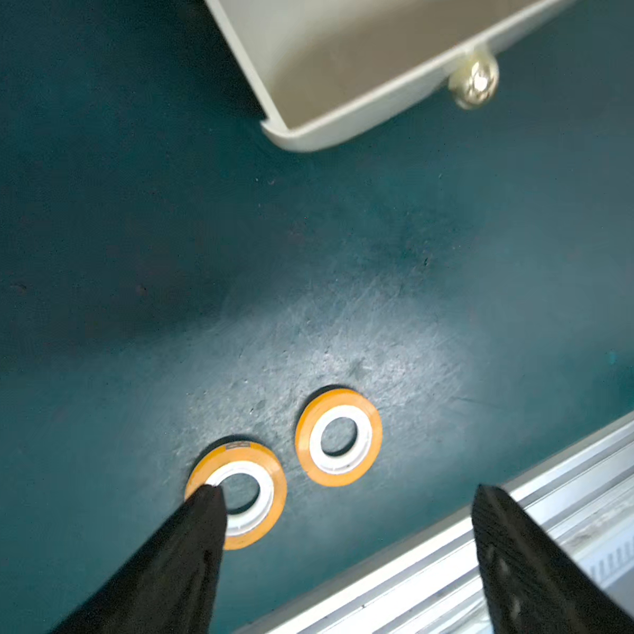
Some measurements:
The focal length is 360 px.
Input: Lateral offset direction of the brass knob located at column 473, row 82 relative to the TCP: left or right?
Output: The answer is right.
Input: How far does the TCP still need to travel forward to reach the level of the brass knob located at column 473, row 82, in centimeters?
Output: 11.8 cm forward.
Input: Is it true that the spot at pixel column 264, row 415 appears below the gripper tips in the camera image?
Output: No.
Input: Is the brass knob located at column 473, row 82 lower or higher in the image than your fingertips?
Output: The brass knob located at column 473, row 82 is higher in the image.
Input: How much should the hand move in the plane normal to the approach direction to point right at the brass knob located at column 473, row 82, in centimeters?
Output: Shift 5.4 cm right and 10.1 cm up.
